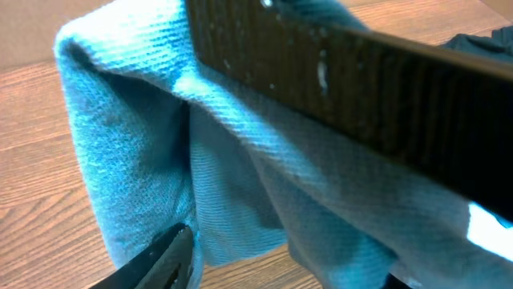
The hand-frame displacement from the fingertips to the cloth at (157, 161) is 26 mm to the left, 37 mm up and 9 mm back.
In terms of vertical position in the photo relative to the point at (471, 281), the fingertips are further up.
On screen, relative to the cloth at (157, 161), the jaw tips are lower.
